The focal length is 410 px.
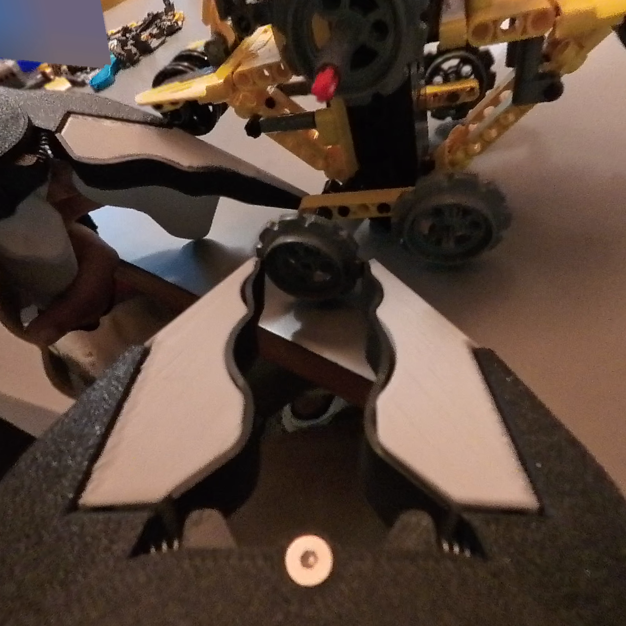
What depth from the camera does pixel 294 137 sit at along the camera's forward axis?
162 millimetres

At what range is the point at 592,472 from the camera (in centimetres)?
6.7

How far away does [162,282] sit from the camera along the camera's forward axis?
203 mm

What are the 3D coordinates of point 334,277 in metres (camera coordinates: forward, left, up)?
(0.143, -0.008, 0.013)

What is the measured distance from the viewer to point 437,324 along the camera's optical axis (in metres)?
0.101

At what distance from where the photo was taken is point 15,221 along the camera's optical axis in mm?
162

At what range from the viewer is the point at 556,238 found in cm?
15.2

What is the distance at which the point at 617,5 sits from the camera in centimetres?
10.4

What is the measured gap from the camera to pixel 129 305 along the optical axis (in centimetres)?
25.4

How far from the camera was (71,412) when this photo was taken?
0.078 m

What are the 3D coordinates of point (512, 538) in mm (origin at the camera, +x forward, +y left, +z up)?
(59, -29, -32)

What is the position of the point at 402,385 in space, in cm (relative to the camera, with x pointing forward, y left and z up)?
(8.4, -1.9, -1.5)

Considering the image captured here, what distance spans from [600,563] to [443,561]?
2.3 cm
